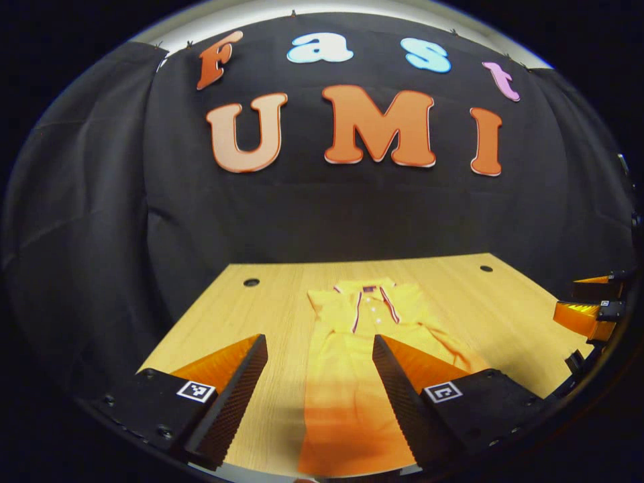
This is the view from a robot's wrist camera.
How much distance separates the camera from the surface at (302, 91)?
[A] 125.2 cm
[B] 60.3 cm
B

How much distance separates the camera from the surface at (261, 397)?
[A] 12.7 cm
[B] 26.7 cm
B

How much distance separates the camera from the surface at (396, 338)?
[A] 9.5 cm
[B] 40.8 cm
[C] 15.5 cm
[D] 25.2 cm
B

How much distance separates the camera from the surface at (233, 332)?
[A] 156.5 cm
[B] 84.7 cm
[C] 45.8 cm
C

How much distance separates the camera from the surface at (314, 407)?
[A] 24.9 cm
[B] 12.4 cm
A

